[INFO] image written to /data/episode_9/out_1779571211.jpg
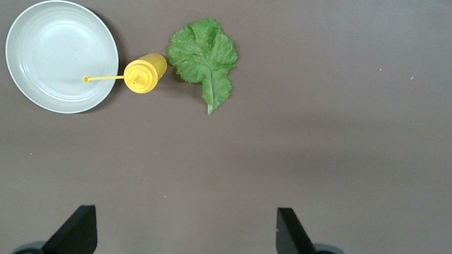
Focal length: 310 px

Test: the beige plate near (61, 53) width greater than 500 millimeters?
no

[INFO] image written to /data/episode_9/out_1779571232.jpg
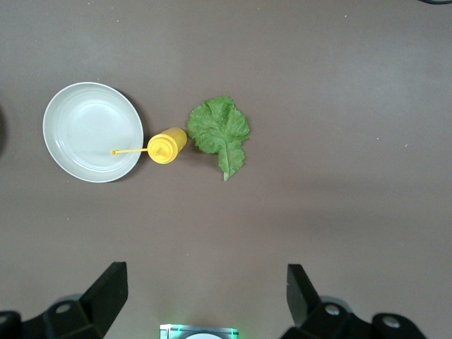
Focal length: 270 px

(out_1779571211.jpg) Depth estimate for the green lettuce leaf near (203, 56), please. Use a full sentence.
From the look of it, the green lettuce leaf near (203, 56) is 554 millimeters from the camera.

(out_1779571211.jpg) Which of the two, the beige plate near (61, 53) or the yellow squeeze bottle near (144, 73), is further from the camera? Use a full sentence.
Of the two, the beige plate near (61, 53) and the yellow squeeze bottle near (144, 73), the farther is the beige plate.

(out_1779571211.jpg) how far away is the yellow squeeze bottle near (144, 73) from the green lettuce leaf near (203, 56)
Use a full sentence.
The 3D distance between the green lettuce leaf near (203, 56) and the yellow squeeze bottle near (144, 73) comes to 161 millimeters.

